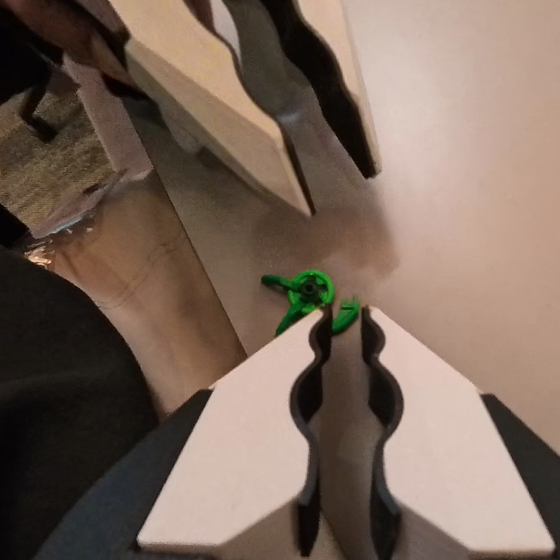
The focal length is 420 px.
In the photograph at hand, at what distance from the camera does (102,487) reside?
0.073m

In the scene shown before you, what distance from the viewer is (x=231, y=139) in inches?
5.41

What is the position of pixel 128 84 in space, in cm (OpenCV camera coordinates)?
(-6.4, -8.3, 22.2)

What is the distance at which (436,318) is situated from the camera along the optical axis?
151 mm

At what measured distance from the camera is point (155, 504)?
0.069 metres

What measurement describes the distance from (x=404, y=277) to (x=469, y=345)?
0.037m

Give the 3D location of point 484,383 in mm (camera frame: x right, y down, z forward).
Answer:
(73, 37, 135)

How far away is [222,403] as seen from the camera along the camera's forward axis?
0.297ft

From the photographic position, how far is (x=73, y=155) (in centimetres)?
136.4

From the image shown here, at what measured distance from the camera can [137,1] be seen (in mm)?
133

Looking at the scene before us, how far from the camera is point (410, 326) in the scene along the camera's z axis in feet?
0.503

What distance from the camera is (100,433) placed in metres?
0.175

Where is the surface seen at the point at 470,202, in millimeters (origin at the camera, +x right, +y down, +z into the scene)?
(77, -29, 163)
